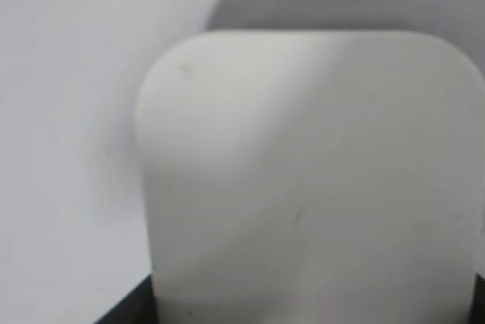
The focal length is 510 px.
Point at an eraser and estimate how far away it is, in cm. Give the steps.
Pixel: (313, 199)
Endpoints: (150, 245), (477, 245)
Span in the image = 477 - 150 = 327 px
Real span ≈ 6.1 cm
Distance from the camera = focal length · real span / span in the image = 510 · 6.1 / 327 = 9.5 cm
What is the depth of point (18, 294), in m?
0.17
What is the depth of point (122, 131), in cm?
13.8
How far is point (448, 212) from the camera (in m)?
0.09
